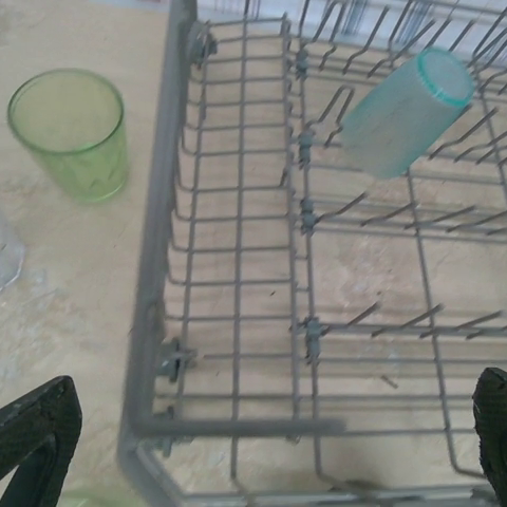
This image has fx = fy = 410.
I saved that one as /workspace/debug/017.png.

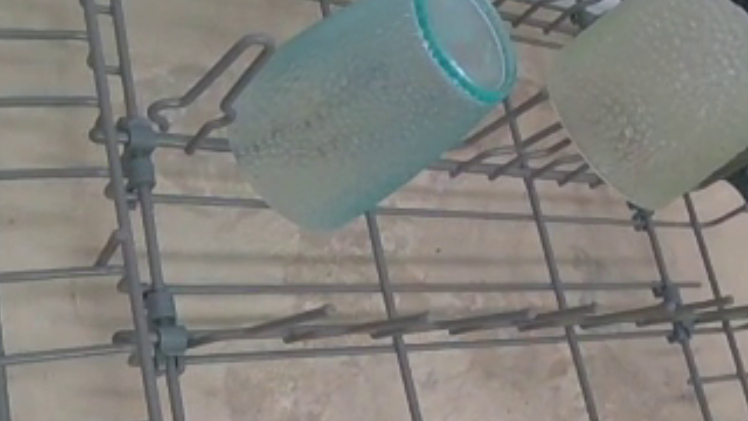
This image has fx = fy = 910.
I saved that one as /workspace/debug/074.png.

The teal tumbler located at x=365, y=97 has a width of 0.067 metres.
